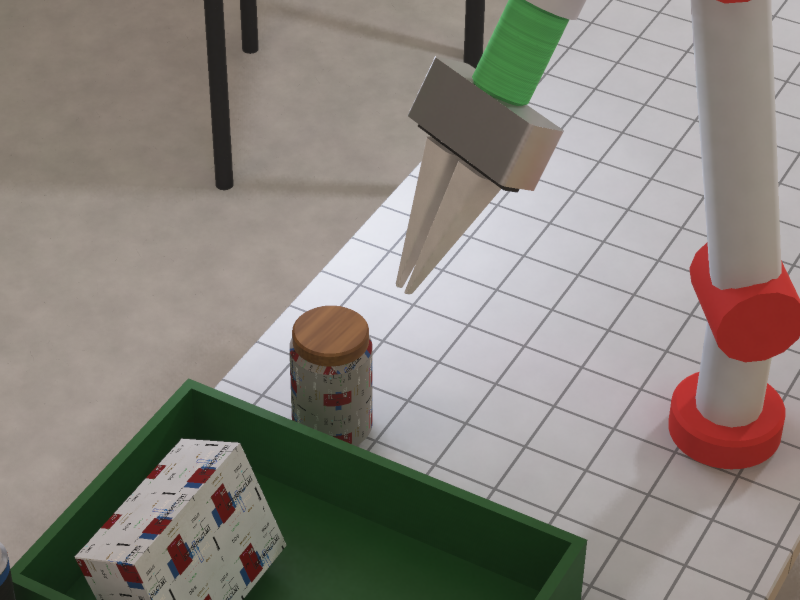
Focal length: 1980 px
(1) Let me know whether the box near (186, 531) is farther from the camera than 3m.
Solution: no
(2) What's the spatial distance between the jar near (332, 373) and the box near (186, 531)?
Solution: 0.22m
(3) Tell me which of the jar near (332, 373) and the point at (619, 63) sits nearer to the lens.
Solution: the jar near (332, 373)
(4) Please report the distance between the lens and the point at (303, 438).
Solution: 1.66m
